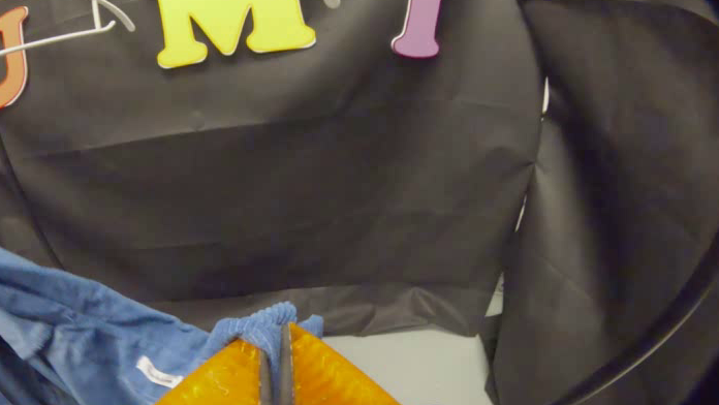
Depth of the surface at (167, 282) from the viewer, in cm?

around 89.7 cm

Tell me how far into the scene the surface at (229, 279) sits, measured from the camera. Use cm.

around 95.9 cm

Distance of the surface at (516, 252) from the lens, in cm?

around 84.3 cm

Quick one: depth of the surface at (389, 123), in cm?

around 77.6 cm

What is the distance between the surface at (389, 123) and the surface at (303, 145), measured point to point, in cm?

around 21.8 cm

does the surface at (303, 145) sit further than 45 cm away from the lens
Return a boolean.

true

Estimate how far from the lens the surface at (531, 245) is. Use cm.

around 78.1 cm

Along the viewing direction, how far away is the surface at (327, 251), in cm?

around 97.8 cm

